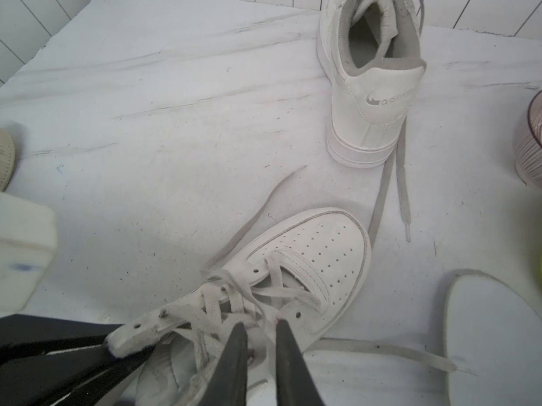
Which gripper-frame move puts the fingers right at the white insole near x=499, y=343? Round it. 20 centimeters right, 10 centimeters down and 7 centimeters forward.
How far do the fingertips need to slide left or right to match up with the shoe near x=318, y=253? Round it. 5 centimeters right.
Going 7 centimeters along the direction the fingers point: short of the shoe near x=318, y=253 still? Yes.
